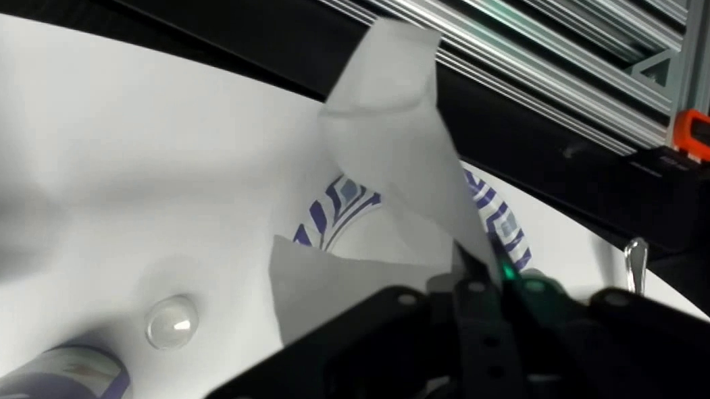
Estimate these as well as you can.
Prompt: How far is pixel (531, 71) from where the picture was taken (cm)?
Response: Roughly 30.7 cm from the viewpoint.

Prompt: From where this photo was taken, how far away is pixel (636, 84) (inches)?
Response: Close to 13.0 in.

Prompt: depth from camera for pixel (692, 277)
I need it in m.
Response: Around 1.119 m.

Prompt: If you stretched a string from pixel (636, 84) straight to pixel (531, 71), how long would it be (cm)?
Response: Roughly 8.5 cm.

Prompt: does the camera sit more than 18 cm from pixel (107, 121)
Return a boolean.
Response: true

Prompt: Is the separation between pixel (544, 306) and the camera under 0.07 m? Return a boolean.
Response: false

